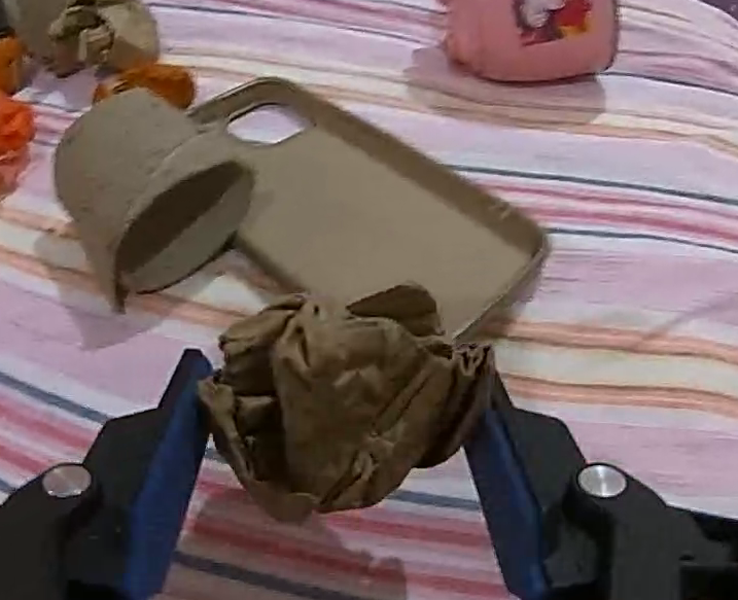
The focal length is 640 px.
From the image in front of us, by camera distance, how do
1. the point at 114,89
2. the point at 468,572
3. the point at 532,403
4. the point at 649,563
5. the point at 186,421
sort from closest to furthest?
the point at 649,563 → the point at 186,421 → the point at 468,572 → the point at 532,403 → the point at 114,89

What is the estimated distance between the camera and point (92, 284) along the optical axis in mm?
191

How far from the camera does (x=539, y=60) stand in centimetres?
26.3

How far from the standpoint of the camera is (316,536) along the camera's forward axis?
0.478 ft

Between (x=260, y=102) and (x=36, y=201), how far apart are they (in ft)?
0.347

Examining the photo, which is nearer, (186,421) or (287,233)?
(186,421)

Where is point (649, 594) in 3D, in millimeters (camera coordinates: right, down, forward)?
(31, 34, 60)

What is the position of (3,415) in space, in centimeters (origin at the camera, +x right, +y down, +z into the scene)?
(-10.2, 3.7, 15.7)

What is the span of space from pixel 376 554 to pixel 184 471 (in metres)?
0.066

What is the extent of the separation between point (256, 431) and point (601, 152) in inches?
7.78

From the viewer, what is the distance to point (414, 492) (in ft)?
0.506

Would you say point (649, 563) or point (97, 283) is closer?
point (649, 563)

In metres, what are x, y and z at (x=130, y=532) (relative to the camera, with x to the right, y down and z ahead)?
(-0.029, 0.030, 0.072)

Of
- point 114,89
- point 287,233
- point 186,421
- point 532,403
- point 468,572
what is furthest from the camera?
point 114,89

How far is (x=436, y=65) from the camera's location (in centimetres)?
29.5

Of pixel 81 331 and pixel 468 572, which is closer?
pixel 468 572

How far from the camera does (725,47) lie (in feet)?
1.042

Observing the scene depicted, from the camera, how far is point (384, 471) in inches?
4.15

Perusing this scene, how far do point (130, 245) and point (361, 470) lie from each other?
0.108m

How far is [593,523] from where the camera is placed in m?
0.074

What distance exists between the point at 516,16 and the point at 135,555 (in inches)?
9.89

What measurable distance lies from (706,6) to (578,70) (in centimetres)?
17.9

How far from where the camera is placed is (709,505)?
0.487ft
